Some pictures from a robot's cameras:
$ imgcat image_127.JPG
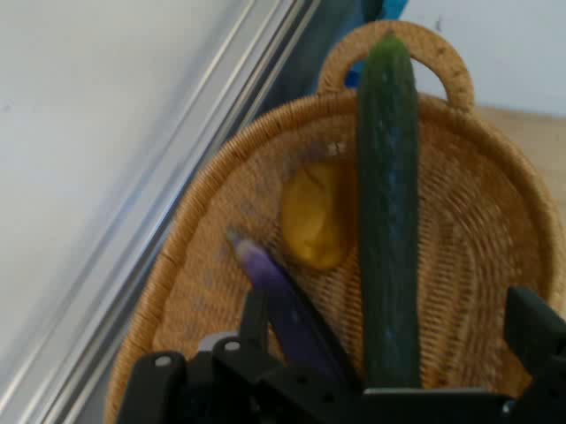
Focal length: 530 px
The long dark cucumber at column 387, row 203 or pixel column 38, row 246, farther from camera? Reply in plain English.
Looks like pixel column 38, row 246.

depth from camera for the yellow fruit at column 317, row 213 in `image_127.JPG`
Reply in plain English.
It's 37.8 cm away.

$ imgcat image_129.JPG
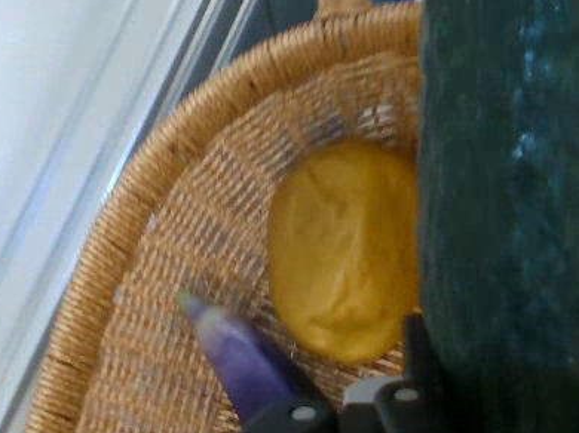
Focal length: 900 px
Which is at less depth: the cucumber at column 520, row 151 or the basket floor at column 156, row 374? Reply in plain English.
The cucumber is the nearer one.

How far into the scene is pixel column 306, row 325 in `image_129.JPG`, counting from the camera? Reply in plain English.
About 33.1 cm from the camera.

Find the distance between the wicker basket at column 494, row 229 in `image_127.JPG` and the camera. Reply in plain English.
Around 38.1 cm.

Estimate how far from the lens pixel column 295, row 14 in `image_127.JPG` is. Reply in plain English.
Around 54.1 cm.

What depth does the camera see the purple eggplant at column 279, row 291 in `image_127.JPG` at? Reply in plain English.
39.3 cm.

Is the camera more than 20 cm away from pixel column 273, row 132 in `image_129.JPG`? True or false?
true

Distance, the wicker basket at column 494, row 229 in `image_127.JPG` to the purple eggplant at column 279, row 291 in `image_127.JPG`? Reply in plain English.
It's about 16.0 cm.

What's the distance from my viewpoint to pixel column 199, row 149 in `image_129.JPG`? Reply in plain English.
36.8 cm, roughly.

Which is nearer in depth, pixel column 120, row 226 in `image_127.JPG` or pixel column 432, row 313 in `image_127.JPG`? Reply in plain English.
pixel column 432, row 313 in `image_127.JPG`

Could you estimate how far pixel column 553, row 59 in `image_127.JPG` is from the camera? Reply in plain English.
Roughly 43.6 cm.

